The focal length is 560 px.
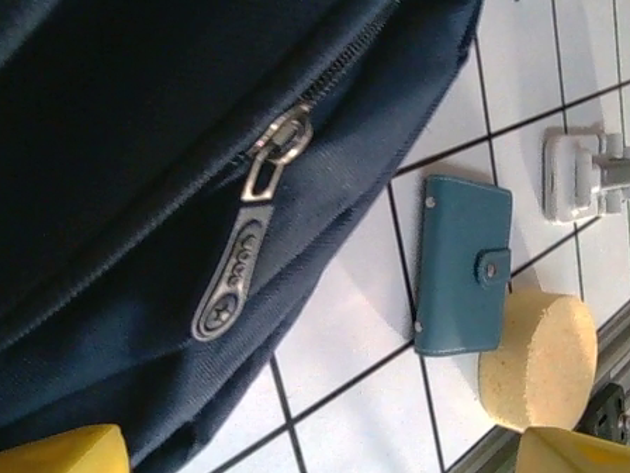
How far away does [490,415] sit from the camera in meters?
0.39

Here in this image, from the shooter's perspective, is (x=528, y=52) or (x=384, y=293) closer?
(x=384, y=293)

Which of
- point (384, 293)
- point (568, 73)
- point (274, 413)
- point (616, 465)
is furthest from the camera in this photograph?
point (568, 73)

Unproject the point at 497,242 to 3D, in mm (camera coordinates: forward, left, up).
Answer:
(352, -115, -4)

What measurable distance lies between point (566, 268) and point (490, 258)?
13.8cm

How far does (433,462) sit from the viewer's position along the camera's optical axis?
352mm

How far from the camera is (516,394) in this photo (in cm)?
35.8

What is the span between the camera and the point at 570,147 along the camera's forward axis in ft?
1.34

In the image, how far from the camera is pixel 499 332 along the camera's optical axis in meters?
0.36

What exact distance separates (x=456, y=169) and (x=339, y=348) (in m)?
0.14

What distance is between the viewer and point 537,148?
0.41 meters

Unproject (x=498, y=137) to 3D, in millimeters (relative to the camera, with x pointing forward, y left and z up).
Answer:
(374, -123, 66)

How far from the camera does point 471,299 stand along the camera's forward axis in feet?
1.11

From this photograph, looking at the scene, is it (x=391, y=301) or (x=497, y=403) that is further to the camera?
(x=497, y=403)

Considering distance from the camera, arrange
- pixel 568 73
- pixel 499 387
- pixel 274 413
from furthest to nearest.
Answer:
pixel 568 73, pixel 499 387, pixel 274 413

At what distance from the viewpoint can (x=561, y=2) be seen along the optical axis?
41.2 cm

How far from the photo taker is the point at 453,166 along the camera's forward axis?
34.5cm

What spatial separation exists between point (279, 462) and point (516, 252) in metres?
0.23

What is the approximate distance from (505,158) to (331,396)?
0.20 m

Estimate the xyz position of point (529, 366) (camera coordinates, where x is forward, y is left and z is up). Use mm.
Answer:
(354, -137, -83)

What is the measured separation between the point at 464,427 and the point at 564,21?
0.998ft

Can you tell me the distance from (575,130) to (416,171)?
7.57 inches

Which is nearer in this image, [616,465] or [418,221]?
[616,465]
